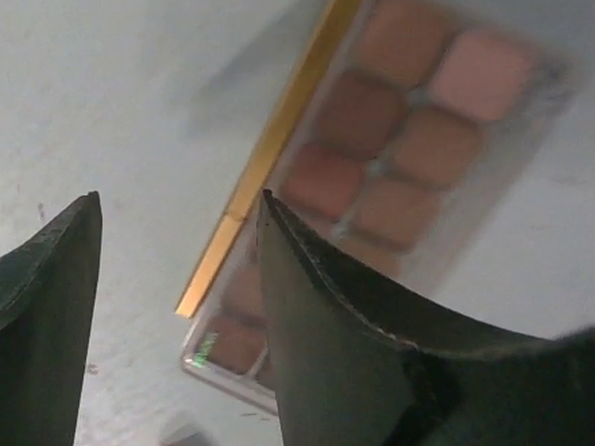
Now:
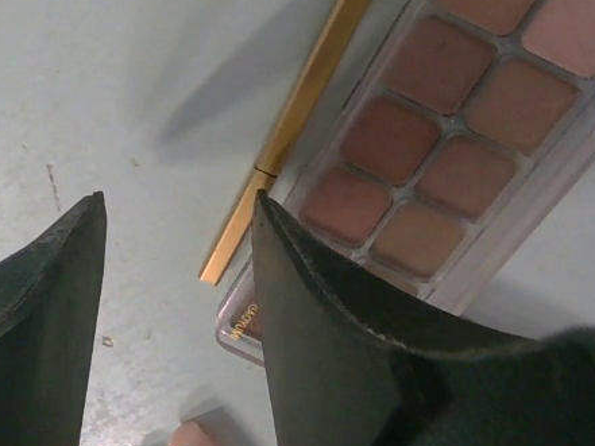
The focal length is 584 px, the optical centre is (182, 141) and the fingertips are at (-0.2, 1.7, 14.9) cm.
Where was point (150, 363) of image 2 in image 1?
[131, 390]
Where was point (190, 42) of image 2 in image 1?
[167, 97]
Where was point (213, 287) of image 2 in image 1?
[188, 320]
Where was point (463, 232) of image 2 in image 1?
[398, 262]
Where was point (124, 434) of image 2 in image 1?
out of view
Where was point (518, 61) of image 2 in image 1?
[428, 107]
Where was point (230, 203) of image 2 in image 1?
[203, 243]
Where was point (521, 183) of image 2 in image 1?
[444, 217]
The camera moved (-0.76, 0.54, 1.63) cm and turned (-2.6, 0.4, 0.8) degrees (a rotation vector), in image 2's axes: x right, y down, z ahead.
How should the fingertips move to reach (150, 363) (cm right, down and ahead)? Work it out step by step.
Same point in image 1: (131, 390)
Lens distortion: small
With the camera's turn undone = (131, 390) rotated by (2.6, -0.4, -0.8) degrees = (131, 360)
Disparity in x = 131 - 150 = -19 px
Pixels from centre = 131 - 182 = -51 px
Depth = (focal length · move right - pixels from centre · move ahead) / disparity = (584 · (-0.76) - (-51) · 1.63) / (-19) = (-443.84 - (-83.13)) / (-19) = -360.71 / (-19) = 19.0 cm
Right of the camera = (x - centre x) · depth / focal length = (150 - 182) · 19.0 / 584 = -1.0 cm
Down from the camera = (y - centre y) · depth / focal length = (363 - 141) · 19.0 / 584 = 7.2 cm
Offset = (right, down, depth) - fingertips = (-1.0, 7.2, 19.0) - (-0.2, 1.7, 14.9) = (-0.8, 5.5, 4.1) cm
Between the fingers? no
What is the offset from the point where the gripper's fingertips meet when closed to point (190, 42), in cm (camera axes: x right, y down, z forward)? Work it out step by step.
Same point in image 1: (167, 97)
Lens distortion: small
With the camera's turn undone = (167, 97) rotated by (2.6, -0.4, -0.8) degrees = (162, 70)
Disparity in x = 162 - 190 = -28 px
Pixels from centre = 162 - 182 = -20 px
Depth = (focal length · move right - pixels from centre · move ahead) / disparity = (584 · (-0.76) - (-20) · 1.63) / (-28) = (-443.84 - (-32.6)) / (-28) = -411.24 / (-28) = 14.7 cm
Right of the camera = (x - centre x) · depth / focal length = (190 - 182) · 14.7 / 584 = 0.2 cm
Down from the camera = (y - centre y) · depth / focal length = (42 - 141) · 14.7 / 584 = -2.5 cm
Offset = (right, down, depth) - fingertips = (0.2, -2.5, 14.7) - (-0.2, 1.7, 14.9) = (0.4, -4.2, -0.2) cm
Between the fingers? no
